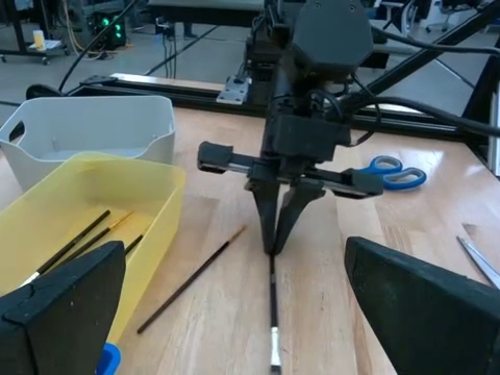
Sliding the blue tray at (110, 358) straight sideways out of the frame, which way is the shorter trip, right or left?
left
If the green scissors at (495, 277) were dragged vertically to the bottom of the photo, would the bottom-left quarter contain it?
no
